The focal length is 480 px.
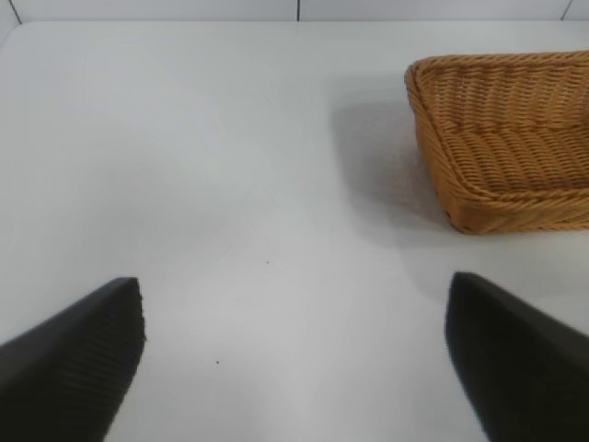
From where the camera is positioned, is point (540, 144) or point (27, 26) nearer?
point (540, 144)

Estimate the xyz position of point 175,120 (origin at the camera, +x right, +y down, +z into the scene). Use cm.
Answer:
(-14.1, -10.0, 54.0)

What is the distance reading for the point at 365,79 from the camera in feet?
1.967

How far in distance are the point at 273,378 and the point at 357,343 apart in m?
0.072

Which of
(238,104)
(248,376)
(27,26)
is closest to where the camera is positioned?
(248,376)

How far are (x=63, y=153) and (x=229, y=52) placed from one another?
0.808ft

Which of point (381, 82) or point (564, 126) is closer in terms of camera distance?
point (564, 126)

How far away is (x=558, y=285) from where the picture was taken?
42.1cm

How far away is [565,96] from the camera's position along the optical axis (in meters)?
0.518

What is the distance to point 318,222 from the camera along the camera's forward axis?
45.6 centimetres

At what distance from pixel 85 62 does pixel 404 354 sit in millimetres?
515

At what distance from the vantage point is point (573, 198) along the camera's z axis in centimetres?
38.2

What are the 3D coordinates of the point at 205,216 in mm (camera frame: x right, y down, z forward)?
(-90, 8, 455)

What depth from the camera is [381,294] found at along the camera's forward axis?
0.409 m

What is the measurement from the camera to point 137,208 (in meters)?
0.459

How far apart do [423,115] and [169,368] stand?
305 millimetres

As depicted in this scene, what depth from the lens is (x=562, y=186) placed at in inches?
18.73

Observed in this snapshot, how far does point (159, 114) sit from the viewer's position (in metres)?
0.545

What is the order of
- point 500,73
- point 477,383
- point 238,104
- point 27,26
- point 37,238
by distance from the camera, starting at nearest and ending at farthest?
point 477,383 → point 37,238 → point 500,73 → point 238,104 → point 27,26

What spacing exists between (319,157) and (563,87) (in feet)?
0.891

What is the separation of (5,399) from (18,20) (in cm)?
73.6

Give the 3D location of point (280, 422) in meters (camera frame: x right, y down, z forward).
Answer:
(-0.014, 0.153, 0.341)
